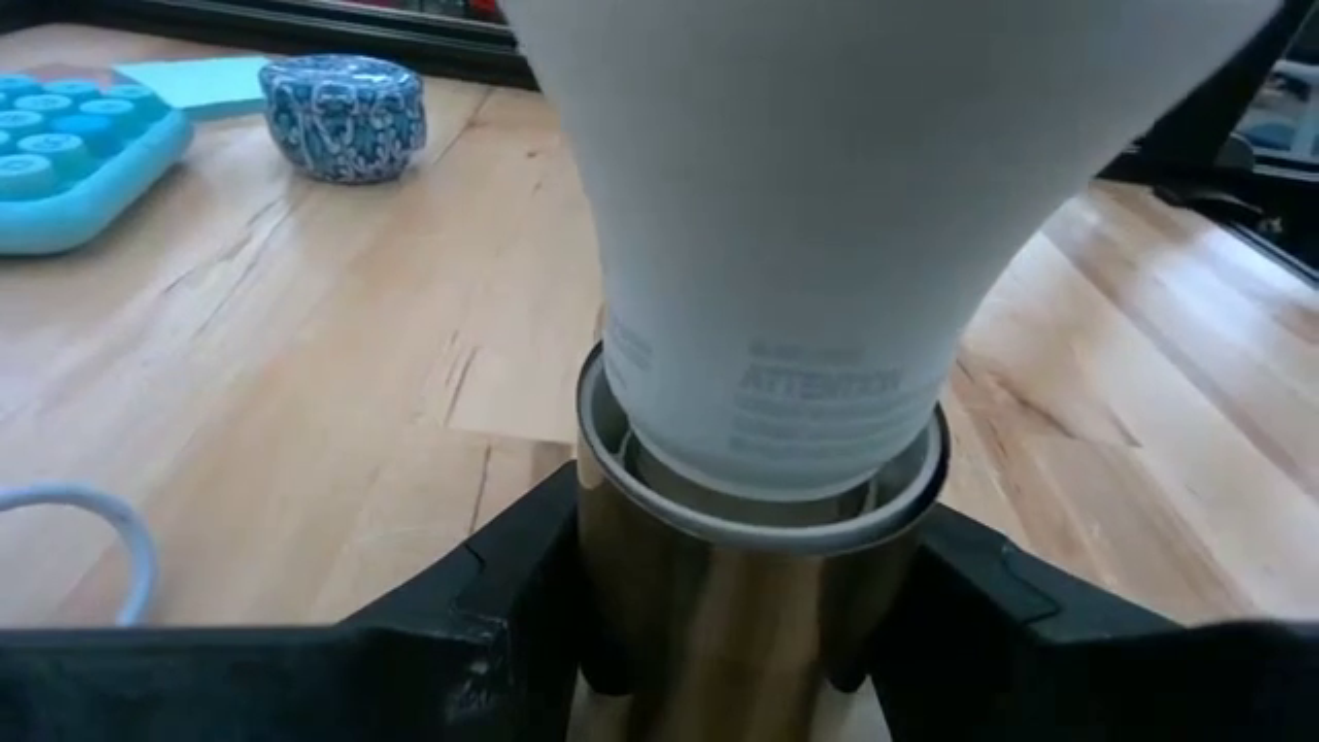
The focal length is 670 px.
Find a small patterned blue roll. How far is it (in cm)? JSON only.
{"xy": [343, 120], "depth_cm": 25.4}
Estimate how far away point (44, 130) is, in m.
0.214
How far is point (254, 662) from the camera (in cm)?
3.5
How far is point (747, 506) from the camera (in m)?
0.067
